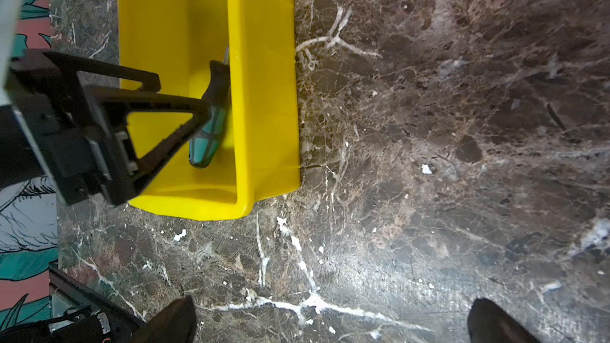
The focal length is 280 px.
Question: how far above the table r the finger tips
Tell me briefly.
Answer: I'd estimate 5.0 inches.

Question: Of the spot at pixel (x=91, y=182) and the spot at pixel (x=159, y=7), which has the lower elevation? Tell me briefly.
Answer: It's the spot at pixel (x=159, y=7).

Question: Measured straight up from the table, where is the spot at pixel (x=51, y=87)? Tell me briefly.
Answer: It's 5.8 inches up.

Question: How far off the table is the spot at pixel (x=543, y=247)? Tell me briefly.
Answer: Its height is 0.0 inches.

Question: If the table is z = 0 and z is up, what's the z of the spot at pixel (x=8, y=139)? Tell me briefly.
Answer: Its height is 6.6 inches.

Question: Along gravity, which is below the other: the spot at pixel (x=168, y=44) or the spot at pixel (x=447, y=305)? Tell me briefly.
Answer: It's the spot at pixel (x=447, y=305).

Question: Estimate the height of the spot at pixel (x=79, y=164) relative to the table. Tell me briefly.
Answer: Its height is 5.8 inches.

